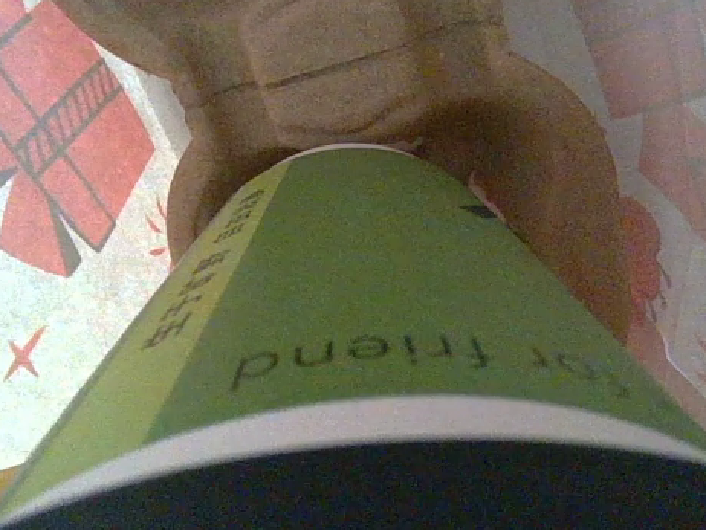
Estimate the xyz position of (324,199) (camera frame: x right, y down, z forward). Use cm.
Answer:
(-0.4, -1.0, 9.1)

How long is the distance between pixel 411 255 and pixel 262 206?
3.1 centimetres

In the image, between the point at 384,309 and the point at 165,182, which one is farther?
the point at 165,182

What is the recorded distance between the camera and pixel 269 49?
0.430 feet

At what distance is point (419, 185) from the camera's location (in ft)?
0.323

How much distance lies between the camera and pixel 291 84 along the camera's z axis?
13.3 cm

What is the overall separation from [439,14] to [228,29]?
0.154 feet

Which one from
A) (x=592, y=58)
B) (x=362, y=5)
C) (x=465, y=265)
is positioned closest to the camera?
(x=465, y=265)

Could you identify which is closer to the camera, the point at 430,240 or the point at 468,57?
the point at 430,240

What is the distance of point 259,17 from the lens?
130mm

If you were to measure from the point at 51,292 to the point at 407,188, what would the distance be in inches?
5.94

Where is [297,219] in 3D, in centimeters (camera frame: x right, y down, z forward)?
(-0.8, -0.6, 8.4)

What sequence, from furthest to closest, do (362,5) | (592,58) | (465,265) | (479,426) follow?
(592,58) > (362,5) > (465,265) > (479,426)

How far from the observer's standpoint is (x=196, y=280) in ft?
0.239

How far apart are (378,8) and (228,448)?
4.32 inches

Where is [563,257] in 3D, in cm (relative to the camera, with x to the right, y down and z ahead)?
(5.2, -0.2, 14.6)

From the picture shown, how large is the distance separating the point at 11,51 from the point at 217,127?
7.3cm

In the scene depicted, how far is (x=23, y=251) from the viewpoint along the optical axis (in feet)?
0.636

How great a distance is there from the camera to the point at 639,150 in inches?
7.01

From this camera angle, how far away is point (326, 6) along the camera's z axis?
5.02 inches

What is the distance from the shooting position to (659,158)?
0.179 m

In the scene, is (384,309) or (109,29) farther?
(109,29)

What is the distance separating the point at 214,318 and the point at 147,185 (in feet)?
0.445
